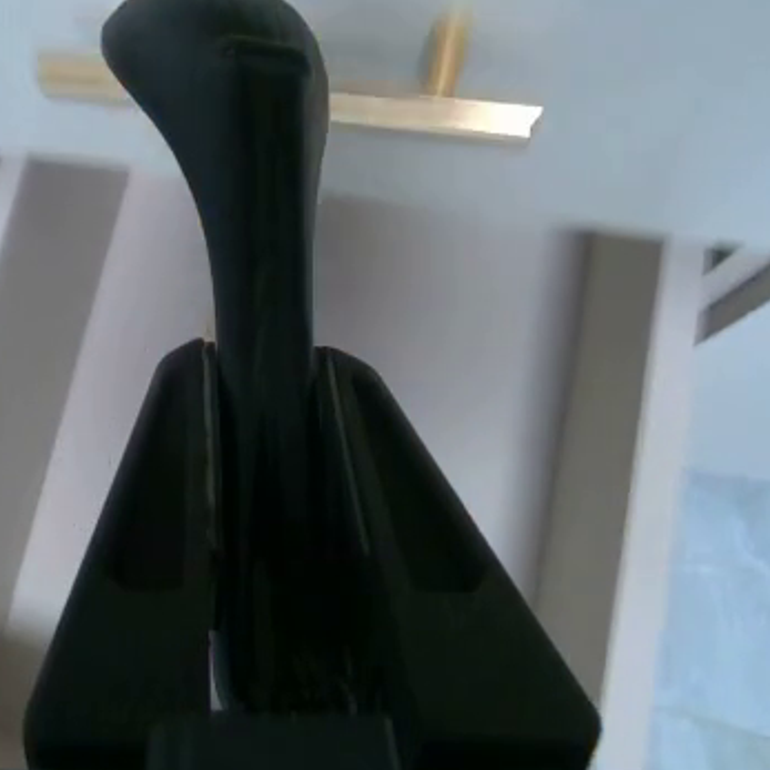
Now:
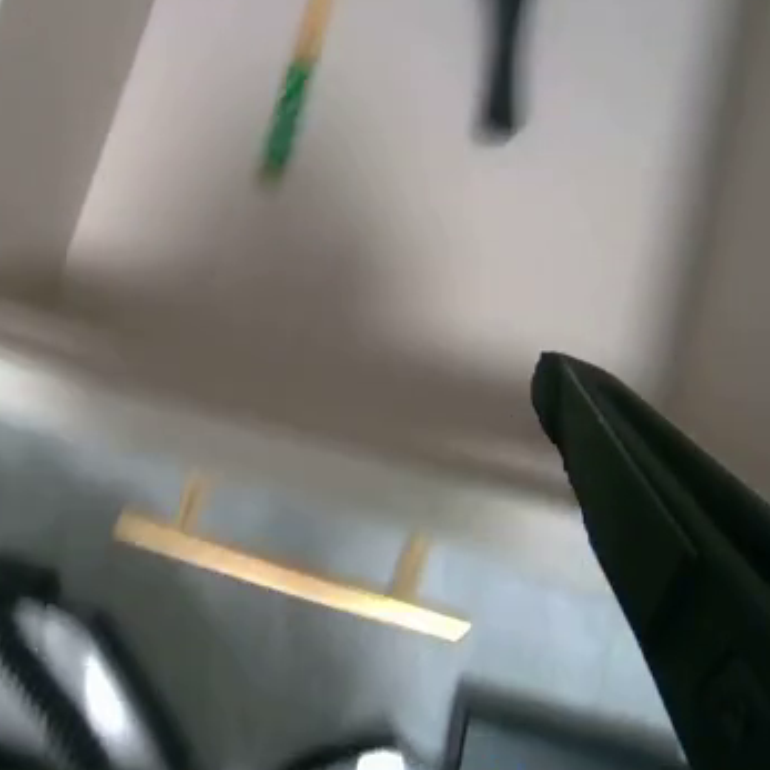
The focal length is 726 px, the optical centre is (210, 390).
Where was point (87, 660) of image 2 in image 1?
out of view
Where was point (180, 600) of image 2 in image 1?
out of view
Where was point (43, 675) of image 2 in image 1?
out of view
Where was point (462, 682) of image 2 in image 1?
out of view
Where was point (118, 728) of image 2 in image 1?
out of view
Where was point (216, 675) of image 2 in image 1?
out of view
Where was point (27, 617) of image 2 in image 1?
out of view
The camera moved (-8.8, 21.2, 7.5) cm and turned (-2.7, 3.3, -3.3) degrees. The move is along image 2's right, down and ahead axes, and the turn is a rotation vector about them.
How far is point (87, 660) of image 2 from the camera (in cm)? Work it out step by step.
Same point in image 1: out of view, so can't triangulate
Depth ~ 54.2 cm
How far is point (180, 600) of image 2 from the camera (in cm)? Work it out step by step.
Same point in image 1: out of view, so can't triangulate
Depth ~ 74.7 cm
